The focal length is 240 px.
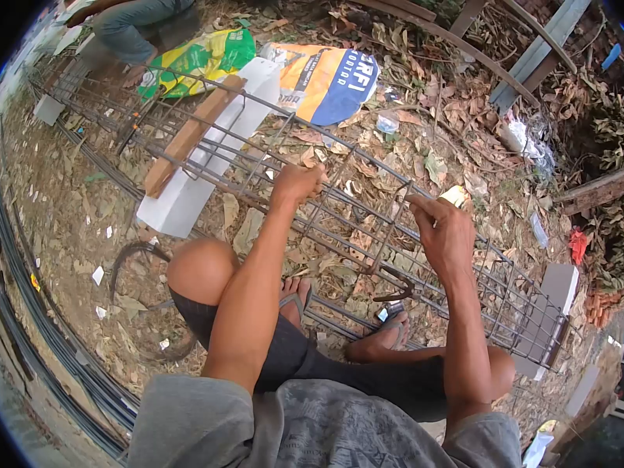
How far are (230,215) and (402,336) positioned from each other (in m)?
0.676

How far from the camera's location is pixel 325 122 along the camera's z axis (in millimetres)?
737

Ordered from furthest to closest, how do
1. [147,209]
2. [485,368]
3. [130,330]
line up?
[130,330]
[147,209]
[485,368]

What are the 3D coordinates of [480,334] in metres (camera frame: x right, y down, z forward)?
(0.251, 0.148, 0.269)

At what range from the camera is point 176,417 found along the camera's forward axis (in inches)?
5.77

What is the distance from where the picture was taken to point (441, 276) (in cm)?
29.2

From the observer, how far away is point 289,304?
663 millimetres

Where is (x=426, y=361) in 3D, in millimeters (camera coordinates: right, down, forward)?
(242, 271, 414)

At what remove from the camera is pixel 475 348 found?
264 mm

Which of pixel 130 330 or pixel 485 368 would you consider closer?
pixel 485 368

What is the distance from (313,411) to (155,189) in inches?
21.58

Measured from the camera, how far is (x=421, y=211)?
0.334 m

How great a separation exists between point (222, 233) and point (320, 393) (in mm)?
561

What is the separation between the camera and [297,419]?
0.755ft

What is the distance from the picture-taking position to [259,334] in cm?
29.9

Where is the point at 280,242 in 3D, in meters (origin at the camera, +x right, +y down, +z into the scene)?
(-0.047, 0.013, 0.360)

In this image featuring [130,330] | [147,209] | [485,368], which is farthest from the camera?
[130,330]

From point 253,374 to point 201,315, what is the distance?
12.3 cm

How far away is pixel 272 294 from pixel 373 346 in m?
0.433

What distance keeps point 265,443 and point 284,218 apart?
11.97 inches

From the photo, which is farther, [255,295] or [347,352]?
[347,352]

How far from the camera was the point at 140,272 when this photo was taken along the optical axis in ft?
2.120
